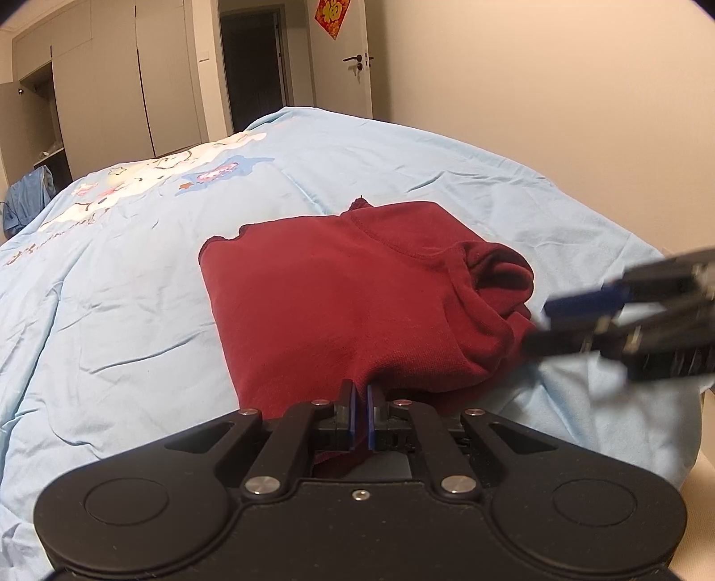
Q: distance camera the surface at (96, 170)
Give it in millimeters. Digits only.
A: 1971
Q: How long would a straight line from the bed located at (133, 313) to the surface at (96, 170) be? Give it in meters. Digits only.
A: 2.832
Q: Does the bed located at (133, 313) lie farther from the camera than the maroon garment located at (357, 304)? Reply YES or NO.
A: YES.
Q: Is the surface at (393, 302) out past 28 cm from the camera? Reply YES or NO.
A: NO.
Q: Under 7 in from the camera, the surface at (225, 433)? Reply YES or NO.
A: YES.
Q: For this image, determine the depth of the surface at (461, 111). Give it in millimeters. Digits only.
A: 1710
